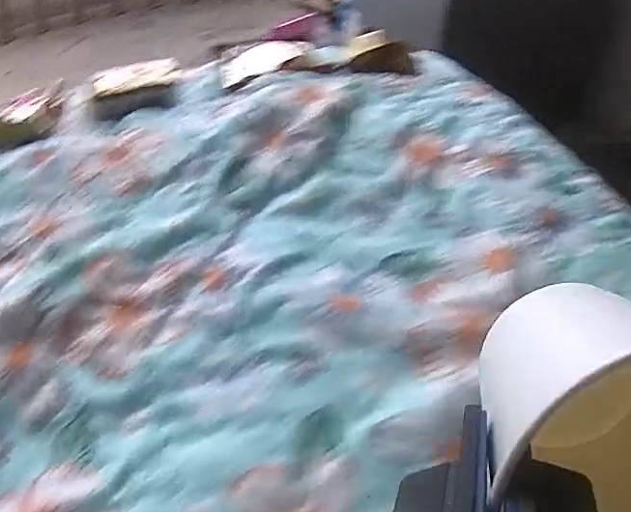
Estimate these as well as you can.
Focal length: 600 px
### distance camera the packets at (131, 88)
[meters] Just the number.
0.442

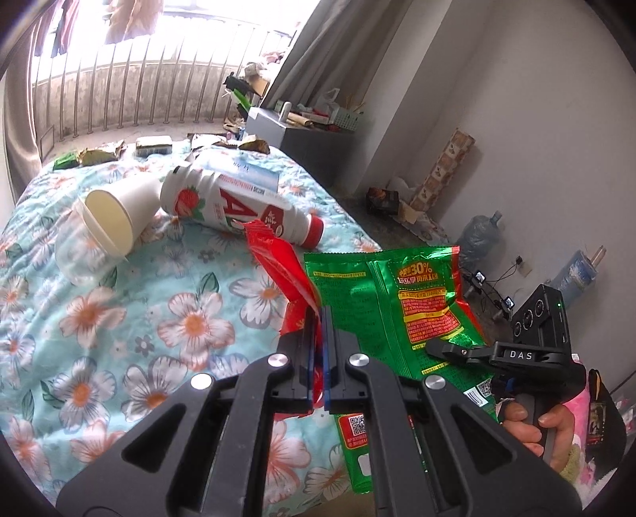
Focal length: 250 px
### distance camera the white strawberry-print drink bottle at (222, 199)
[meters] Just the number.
0.240

